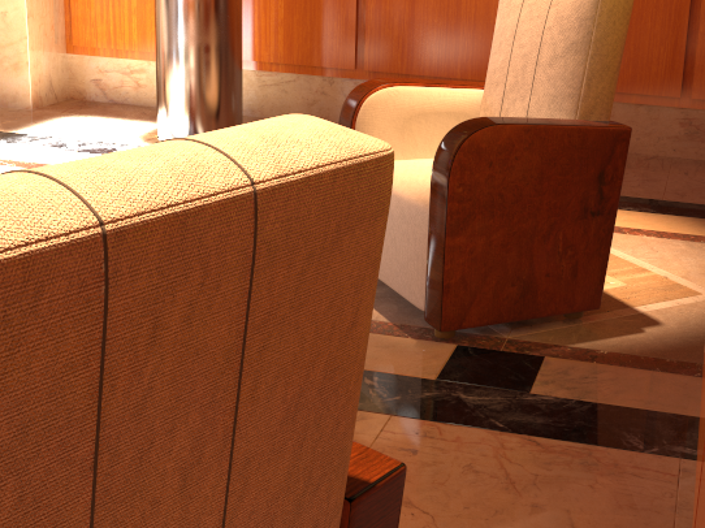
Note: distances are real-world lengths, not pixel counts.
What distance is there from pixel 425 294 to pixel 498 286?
198mm

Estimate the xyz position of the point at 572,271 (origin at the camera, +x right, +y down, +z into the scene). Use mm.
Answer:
(612, 20, 3166)

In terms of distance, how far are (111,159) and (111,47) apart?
548cm

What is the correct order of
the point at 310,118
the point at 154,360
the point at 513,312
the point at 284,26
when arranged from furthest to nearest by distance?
the point at 284,26
the point at 513,312
the point at 310,118
the point at 154,360

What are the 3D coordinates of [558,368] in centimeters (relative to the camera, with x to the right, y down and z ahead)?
(53, 27, 294)

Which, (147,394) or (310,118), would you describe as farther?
(310,118)

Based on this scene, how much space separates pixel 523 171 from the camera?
118 inches

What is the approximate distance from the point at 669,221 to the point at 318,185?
3584 mm

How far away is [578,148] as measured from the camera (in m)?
3.05

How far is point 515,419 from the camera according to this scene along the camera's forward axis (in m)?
2.65

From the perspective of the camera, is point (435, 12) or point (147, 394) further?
point (435, 12)

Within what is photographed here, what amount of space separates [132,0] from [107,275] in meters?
5.48

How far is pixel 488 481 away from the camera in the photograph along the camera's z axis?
7.79 ft

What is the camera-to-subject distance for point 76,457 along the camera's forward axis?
81 cm

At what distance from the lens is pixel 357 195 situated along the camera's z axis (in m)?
0.98

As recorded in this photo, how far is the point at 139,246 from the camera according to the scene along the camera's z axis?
793mm

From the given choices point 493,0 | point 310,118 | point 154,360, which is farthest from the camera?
point 493,0

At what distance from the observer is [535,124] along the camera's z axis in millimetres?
2981

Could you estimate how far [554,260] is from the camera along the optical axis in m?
3.13

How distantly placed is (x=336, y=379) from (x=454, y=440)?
154 centimetres

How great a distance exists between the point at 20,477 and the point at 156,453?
13 centimetres

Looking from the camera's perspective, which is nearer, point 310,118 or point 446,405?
point 310,118

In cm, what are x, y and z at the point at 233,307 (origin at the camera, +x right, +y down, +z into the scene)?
(-9, 3, 89)
